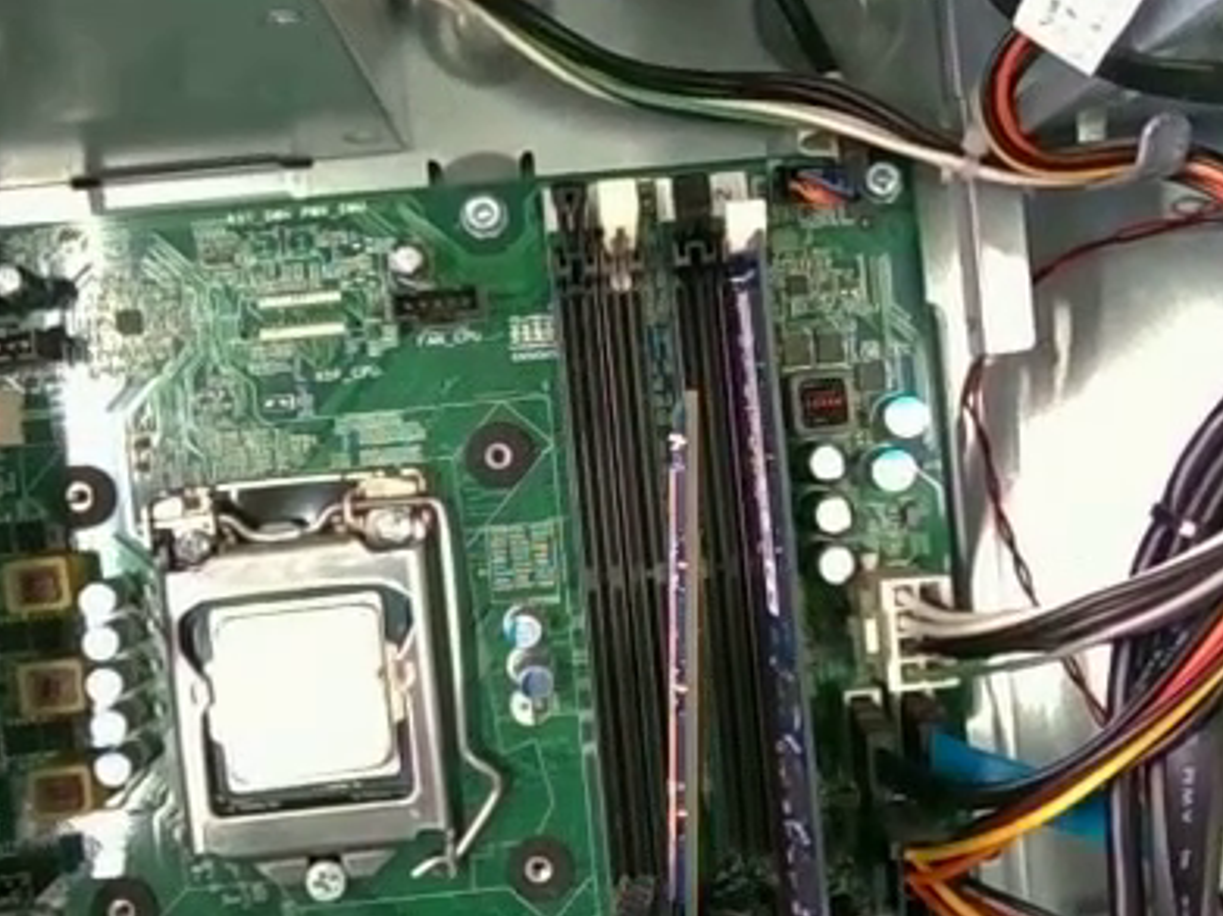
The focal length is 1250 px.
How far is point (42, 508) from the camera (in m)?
0.221
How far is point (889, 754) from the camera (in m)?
0.202
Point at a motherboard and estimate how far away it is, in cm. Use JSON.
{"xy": [154, 614], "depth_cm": 21.9}
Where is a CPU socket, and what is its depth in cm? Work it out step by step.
Pixel: (314, 617)
Endpoints: (303, 482), (350, 873)
Size in pixels = sqrt((350 - 303)**2 + (873 - 482)**2) = 394 px
Physical size ~ 7.0 cm
Depth = focal length * physical size / size in pixels = 1250 * 7.0 / 394 = 22.2 cm
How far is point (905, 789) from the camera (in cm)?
19.9
